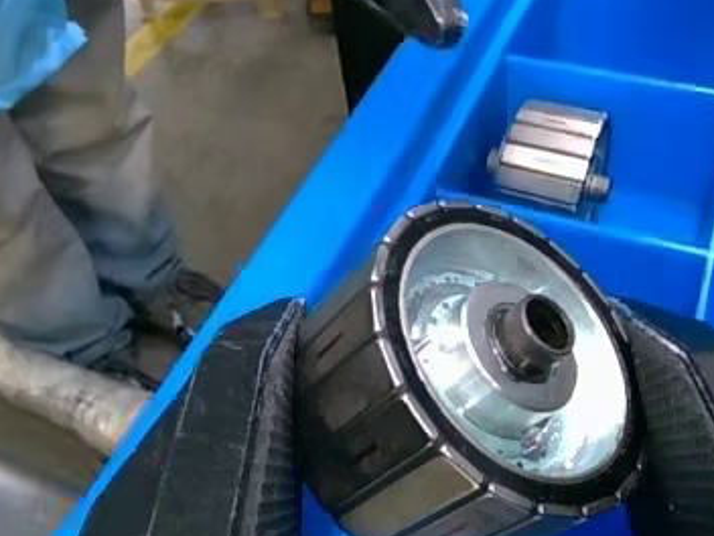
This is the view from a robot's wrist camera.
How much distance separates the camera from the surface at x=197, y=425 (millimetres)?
The surface at x=197, y=425 lies at roughly 71 millimeters from the camera.
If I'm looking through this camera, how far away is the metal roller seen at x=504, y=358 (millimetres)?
In camera coordinates, the metal roller seen at x=504, y=358 has a depth of 82 millimeters.
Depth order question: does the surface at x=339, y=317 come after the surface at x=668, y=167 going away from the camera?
No
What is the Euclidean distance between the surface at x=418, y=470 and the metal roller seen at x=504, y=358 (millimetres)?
The distance of the surface at x=418, y=470 from the metal roller seen at x=504, y=358 is about 15 millimeters.
